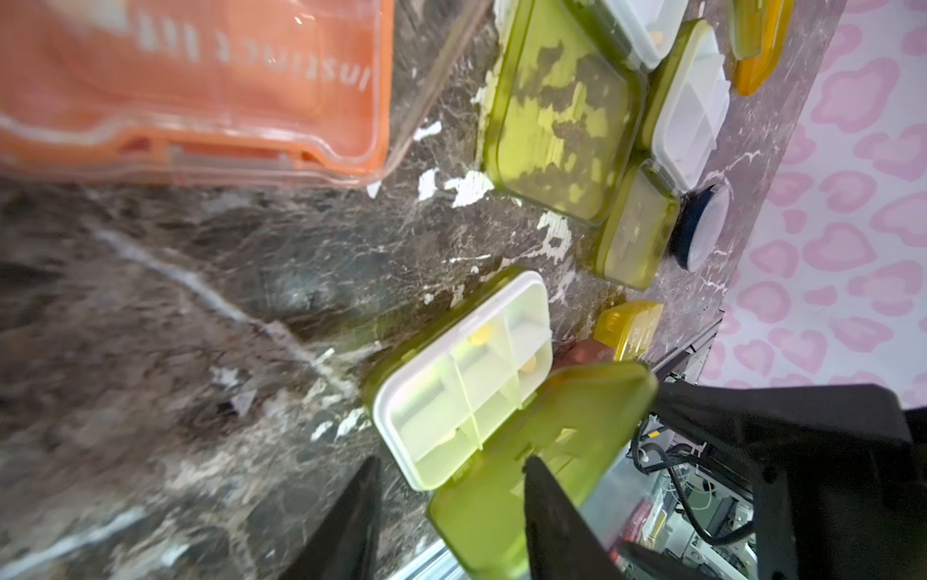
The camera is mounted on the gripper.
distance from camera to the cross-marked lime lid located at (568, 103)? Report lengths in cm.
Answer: 14.3 centimeters
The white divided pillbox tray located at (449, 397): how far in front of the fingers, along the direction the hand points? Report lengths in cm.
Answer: 3.4 centimeters
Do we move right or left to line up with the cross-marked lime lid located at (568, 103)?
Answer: right
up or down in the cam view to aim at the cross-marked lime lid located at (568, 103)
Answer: up
